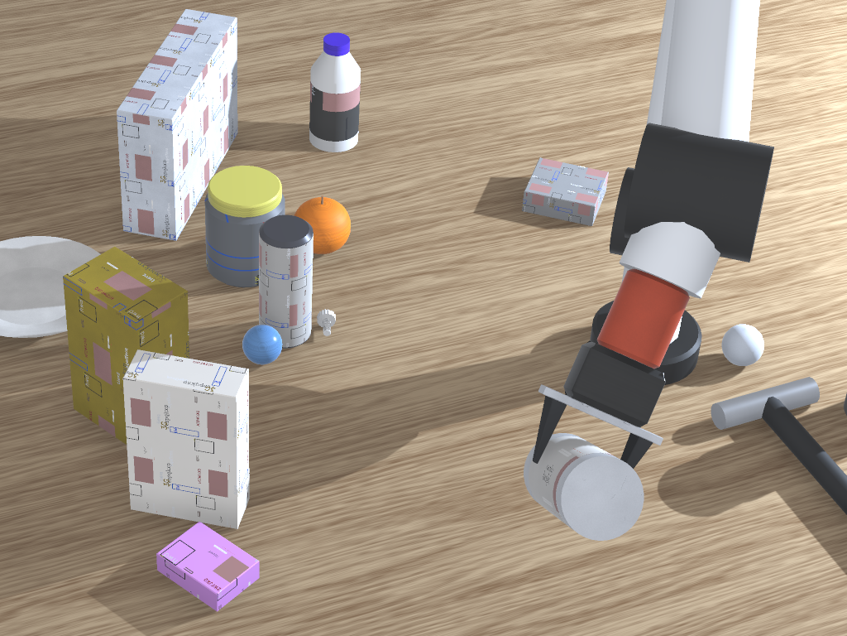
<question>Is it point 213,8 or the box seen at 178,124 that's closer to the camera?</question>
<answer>the box seen at 178,124</answer>
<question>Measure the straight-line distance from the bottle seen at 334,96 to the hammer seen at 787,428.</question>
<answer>0.66 metres</answer>
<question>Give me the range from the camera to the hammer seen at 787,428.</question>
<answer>1.80 metres</answer>
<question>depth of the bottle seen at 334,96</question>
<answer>2.13 metres</answer>
